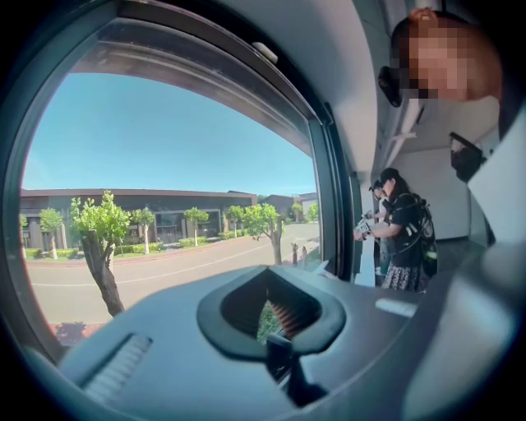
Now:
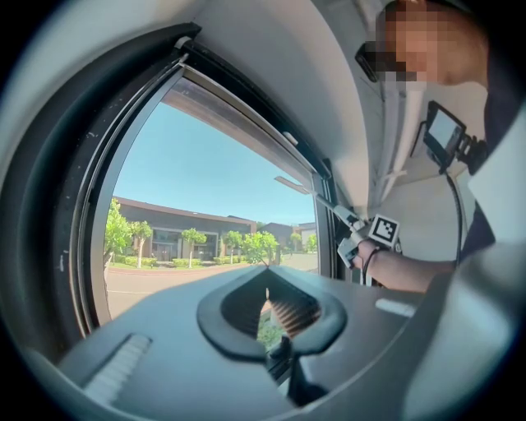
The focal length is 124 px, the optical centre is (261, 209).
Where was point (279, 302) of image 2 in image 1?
on the gripper
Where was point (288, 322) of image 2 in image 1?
on the gripper
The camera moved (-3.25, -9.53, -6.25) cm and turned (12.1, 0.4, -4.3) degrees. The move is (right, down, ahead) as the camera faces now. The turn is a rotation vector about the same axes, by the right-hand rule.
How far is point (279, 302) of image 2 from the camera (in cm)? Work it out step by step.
Match in image 1: it moves with the camera, so can't triangulate
Estimated depth ≈ 8.7 cm
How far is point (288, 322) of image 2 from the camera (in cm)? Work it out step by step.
Match in image 1: it moves with the camera, so can't triangulate
Estimated depth ≈ 7.7 cm
